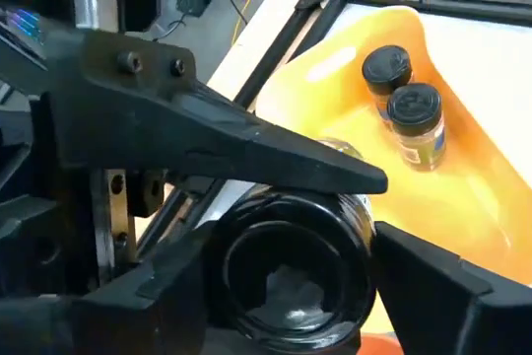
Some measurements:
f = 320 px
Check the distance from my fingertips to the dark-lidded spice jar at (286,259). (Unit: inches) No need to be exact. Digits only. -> 1
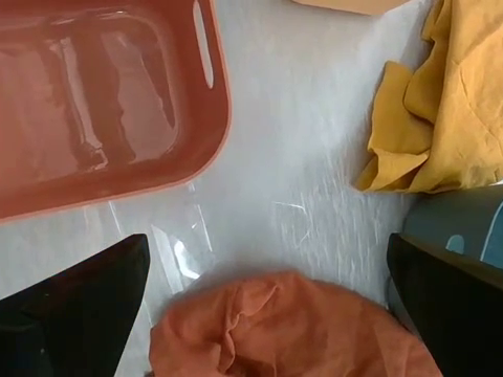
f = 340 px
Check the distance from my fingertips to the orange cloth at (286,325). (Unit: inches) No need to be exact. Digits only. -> 10
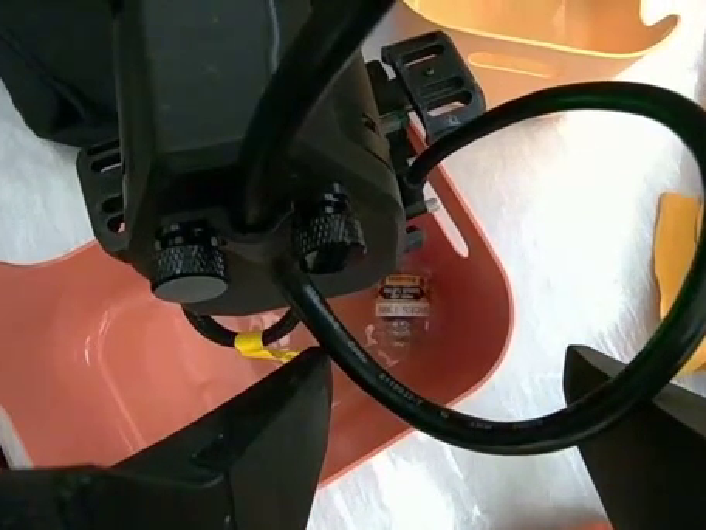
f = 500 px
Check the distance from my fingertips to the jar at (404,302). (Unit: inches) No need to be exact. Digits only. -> 10
